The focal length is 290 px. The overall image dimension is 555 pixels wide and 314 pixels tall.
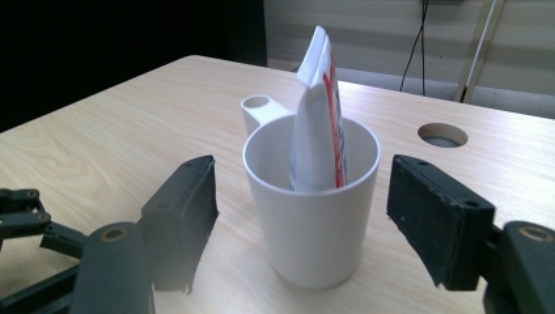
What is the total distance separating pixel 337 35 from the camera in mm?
1509

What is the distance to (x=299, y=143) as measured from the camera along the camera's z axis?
116 millimetres

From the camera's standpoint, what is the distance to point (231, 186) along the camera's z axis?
0.286 m

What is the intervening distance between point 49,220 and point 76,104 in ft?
1.226

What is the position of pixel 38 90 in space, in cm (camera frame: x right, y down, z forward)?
(-87.9, -24.3, 104.1)

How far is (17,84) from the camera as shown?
3.249ft

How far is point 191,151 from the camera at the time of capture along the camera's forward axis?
1.125ft

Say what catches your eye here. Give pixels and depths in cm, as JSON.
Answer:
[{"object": "white tubular handle", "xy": [259, 109], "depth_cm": 20.0}, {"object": "cup", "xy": [313, 216], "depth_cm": 14.1}]

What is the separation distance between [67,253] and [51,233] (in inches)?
0.89

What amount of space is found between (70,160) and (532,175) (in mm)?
505

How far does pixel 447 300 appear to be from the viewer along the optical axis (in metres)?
0.178

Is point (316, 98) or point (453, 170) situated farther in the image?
point (453, 170)

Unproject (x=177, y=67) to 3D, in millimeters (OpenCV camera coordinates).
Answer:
(-210, -188, 598)

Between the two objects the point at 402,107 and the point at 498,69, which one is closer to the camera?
the point at 402,107

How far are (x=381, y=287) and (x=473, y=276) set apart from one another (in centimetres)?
13.2

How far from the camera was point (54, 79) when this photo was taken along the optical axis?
106.9 cm

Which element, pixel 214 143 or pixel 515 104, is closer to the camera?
pixel 214 143

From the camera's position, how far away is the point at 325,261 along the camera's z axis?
0.169 m
